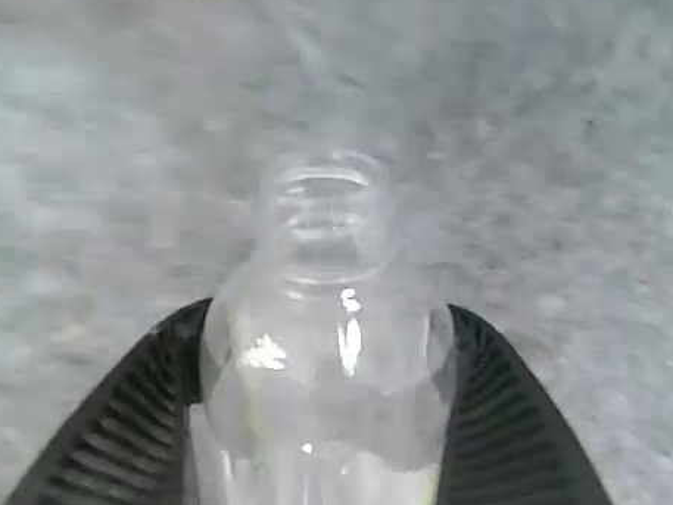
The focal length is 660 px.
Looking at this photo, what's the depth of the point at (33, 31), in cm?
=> 18.9 centimetres
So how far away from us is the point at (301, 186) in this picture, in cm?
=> 20.0 centimetres
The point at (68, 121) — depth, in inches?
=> 7.7 inches
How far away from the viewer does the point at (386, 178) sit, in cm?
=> 20.6 centimetres
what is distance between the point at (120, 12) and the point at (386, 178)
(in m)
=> 0.091 metres
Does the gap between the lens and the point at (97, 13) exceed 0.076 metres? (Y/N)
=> Y
